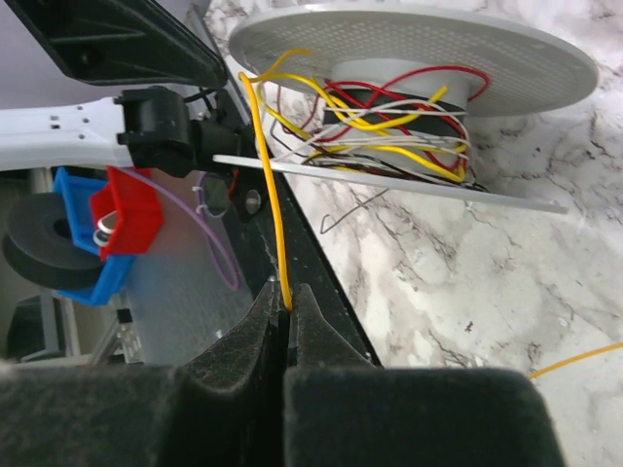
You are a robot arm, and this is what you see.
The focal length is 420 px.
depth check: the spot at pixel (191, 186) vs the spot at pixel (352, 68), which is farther the spot at pixel (191, 186)
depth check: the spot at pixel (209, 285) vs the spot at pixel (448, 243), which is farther the spot at pixel (209, 285)
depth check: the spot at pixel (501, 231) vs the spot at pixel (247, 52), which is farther the spot at pixel (501, 231)
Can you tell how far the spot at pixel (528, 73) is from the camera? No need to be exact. 199mm
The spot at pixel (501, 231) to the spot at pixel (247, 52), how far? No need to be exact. 210mm
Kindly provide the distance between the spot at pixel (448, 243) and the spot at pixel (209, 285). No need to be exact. 378mm
